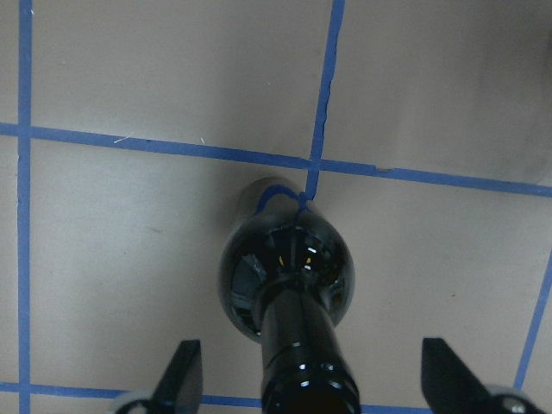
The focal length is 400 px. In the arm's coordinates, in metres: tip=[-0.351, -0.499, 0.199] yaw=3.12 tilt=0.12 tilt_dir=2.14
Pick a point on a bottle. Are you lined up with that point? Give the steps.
Bottle: pixel (286, 286)
Where the gripper would land: (277, 227)
Error right in the picture ≈ -0.008 m, ignoring height (the point only appears right of the landing spot because of the viewpoint)
Error up in the picture ≈ 0.024 m, ignoring height (the point only appears below the landing spot because of the viewpoint)
Picture right, in the arm's axes = (cos(yaw), sin(yaw)) = (cos(3.12), sin(3.12)) = (-1.000, 0.022)
Picture up, in the arm's axes = (-sin(yaw), cos(yaw)) = (-0.022, -1.000)
Move = error right × picture right + error up × picture up = -0.008 × (-1.000, 0.022) + 0.024 × (-0.022, -1.000) = (0.007, -0.024) m
Target = tip + move = (-0.351, -0.499) + (0.007, -0.024) = (-0.344, -0.523) m
Distance to move = √(0.007² + (-0.024)²) = 0.025 m
Lined up (within 0.02 m)? 0.025 ≥ 0.02, so no
